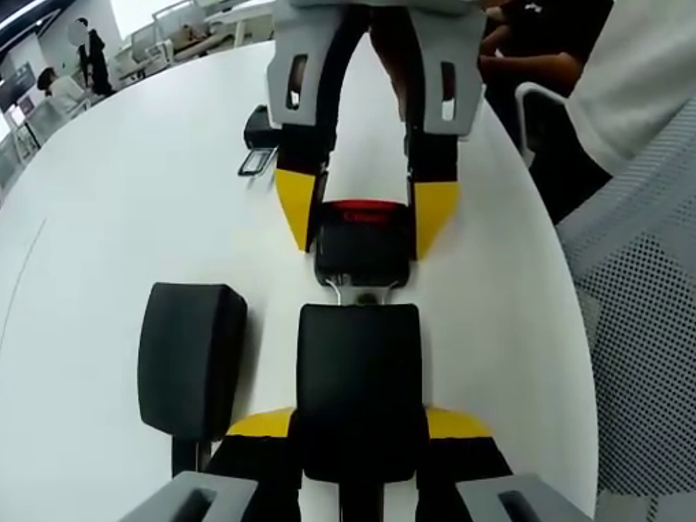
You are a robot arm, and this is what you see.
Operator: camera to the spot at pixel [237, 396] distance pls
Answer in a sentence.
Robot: The distance between the lens and the spot at pixel [237, 396] is 127 mm.
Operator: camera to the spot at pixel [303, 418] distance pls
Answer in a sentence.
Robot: The distance between the lens and the spot at pixel [303, 418] is 92 mm.
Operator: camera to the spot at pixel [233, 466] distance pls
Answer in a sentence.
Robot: The distance between the lens and the spot at pixel [233, 466] is 62 mm.
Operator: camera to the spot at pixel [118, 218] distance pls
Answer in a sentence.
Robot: The distance between the lens and the spot at pixel [118, 218] is 197 mm.
